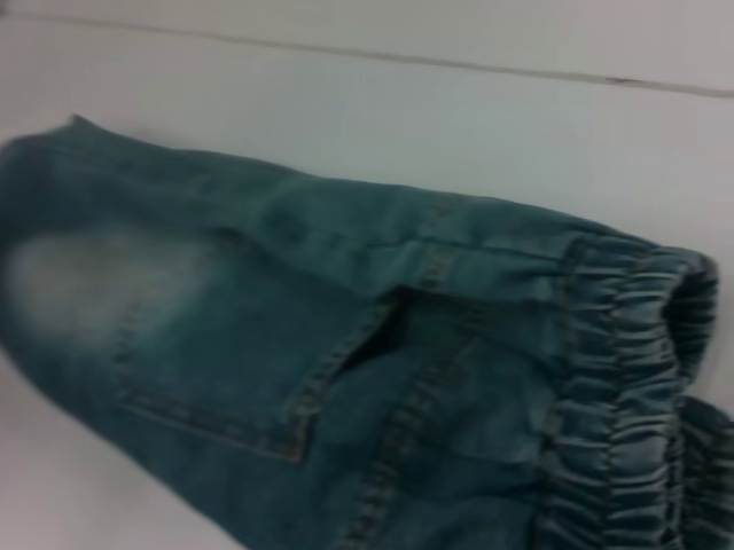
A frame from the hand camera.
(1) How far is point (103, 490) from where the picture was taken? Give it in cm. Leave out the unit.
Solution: 37.2
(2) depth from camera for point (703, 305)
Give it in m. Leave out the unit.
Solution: 0.284
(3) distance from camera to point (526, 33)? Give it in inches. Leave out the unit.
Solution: 16.9
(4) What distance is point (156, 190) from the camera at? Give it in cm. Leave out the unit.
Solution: 42.1
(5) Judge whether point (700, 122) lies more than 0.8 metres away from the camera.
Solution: no
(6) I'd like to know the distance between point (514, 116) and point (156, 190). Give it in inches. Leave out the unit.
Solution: 8.5
